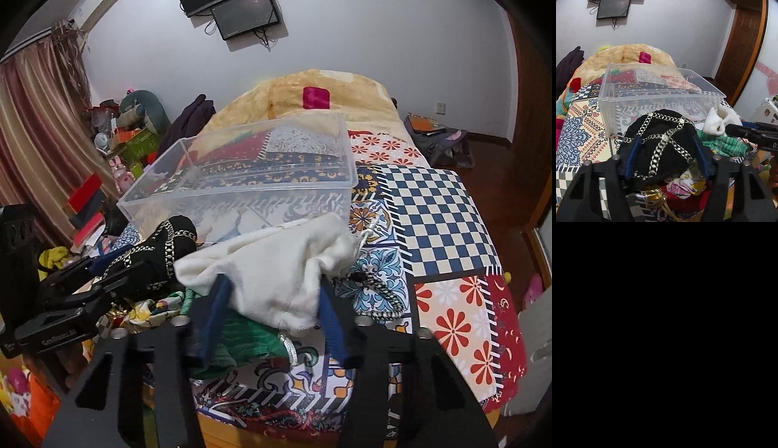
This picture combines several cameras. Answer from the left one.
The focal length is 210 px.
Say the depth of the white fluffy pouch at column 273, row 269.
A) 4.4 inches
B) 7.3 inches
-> A
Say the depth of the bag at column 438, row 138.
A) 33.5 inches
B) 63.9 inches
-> A
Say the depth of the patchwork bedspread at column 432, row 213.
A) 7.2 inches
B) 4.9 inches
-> A
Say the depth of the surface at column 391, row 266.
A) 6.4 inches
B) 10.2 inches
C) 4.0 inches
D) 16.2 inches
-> A
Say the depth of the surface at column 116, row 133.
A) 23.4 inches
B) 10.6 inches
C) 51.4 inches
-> C
